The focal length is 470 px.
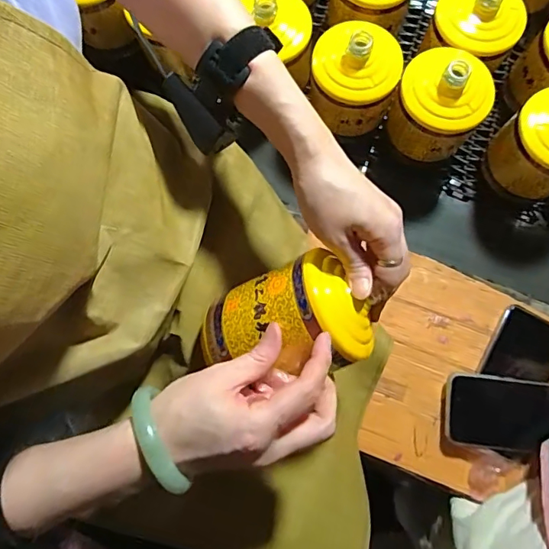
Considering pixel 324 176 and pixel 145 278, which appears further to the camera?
pixel 145 278

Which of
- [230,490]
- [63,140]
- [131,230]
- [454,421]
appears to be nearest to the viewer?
[63,140]

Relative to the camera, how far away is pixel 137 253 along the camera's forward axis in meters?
0.38

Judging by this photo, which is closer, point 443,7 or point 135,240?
point 135,240

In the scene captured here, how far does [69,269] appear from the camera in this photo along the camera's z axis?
9.30 inches

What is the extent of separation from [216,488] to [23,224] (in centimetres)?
35.0

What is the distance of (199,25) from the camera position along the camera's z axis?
320 mm

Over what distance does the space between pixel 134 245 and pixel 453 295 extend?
0.40 metres

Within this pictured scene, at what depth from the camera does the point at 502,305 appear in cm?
57.9

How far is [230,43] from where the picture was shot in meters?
0.32

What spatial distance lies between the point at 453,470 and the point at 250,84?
487 millimetres

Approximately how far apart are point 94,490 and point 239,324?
0.478 ft

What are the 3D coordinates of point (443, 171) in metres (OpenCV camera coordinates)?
(0.224, -0.139, 0.603)

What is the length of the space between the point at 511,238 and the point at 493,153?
0.14m

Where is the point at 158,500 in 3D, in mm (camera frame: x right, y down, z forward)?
(-102, 195, 451)

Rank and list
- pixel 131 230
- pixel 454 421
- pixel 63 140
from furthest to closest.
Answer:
pixel 454 421 → pixel 131 230 → pixel 63 140

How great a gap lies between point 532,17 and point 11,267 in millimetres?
706

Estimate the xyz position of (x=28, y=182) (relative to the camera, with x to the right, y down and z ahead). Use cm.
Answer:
(-9.5, -3.6, 18.2)

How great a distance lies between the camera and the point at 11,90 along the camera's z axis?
176mm

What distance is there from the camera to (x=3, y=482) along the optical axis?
1.039ft

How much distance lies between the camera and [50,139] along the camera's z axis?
19.6cm

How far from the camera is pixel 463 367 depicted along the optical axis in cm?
57.9

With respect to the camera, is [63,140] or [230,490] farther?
[230,490]
